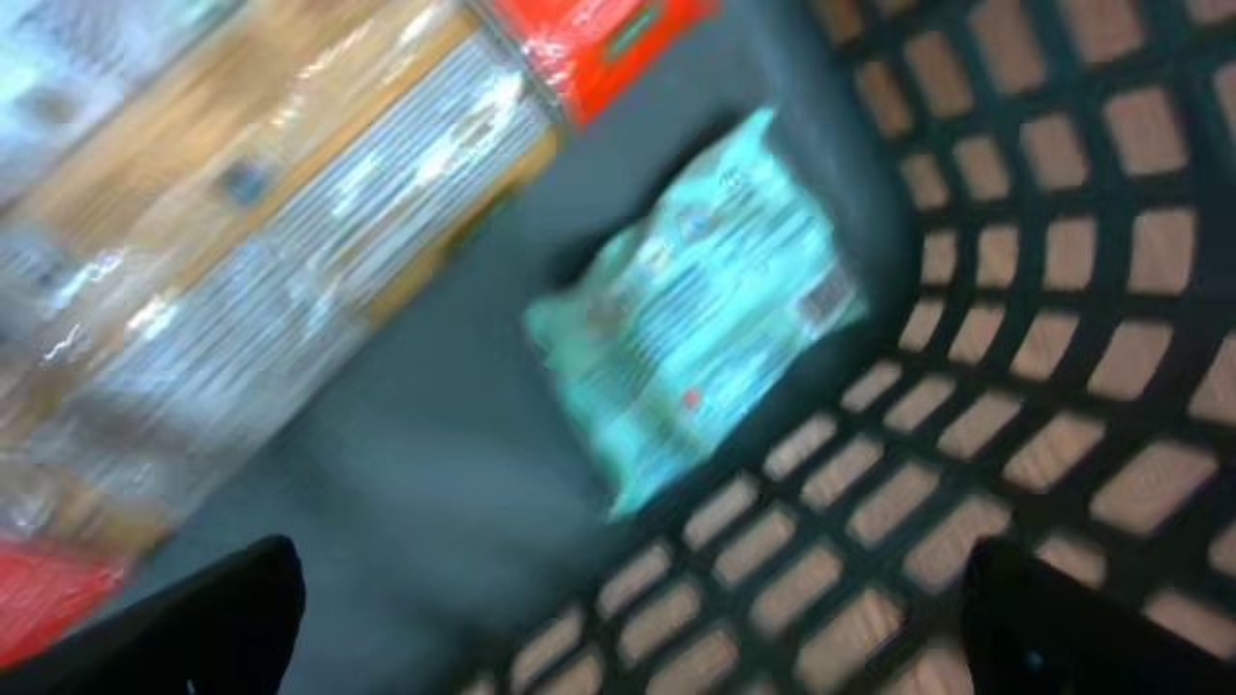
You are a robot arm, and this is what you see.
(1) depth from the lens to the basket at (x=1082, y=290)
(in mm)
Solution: 177mm
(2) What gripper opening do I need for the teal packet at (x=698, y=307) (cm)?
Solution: 7.1cm
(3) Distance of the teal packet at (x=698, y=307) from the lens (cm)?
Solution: 20.4cm
